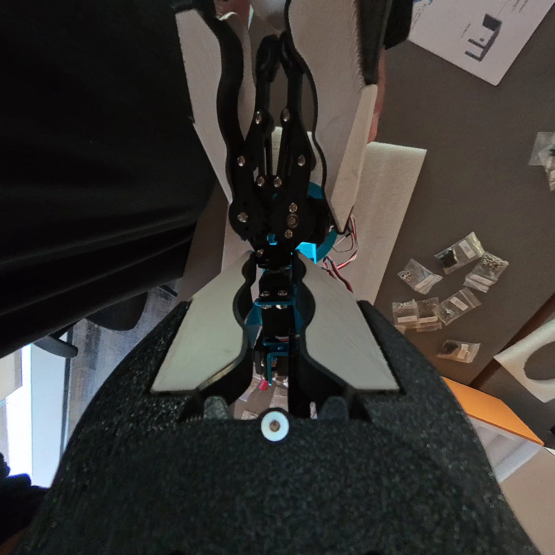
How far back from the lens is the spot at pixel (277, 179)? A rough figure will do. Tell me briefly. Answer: Close to 5 inches.
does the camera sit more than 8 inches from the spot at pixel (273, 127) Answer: No.
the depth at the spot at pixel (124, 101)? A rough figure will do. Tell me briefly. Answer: 7 inches or so.
